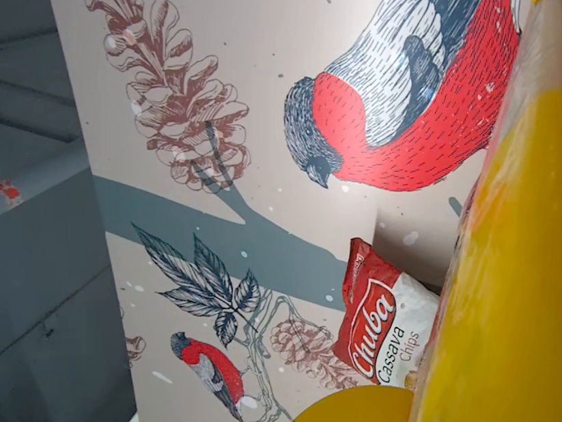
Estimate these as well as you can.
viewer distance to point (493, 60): 43.0 cm
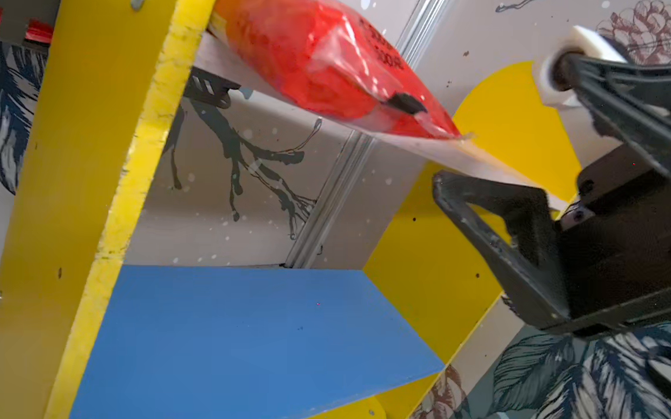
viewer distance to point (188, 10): 13.3 cm
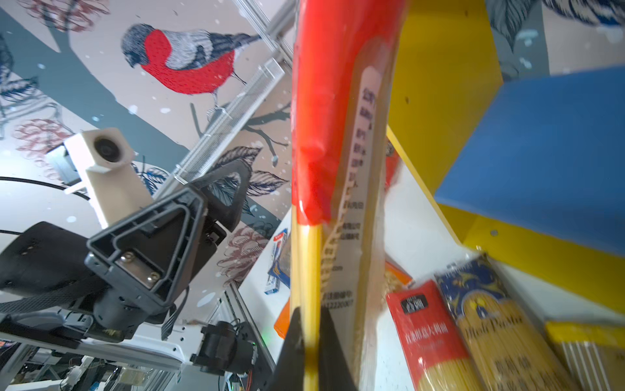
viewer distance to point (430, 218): 44.2 cm
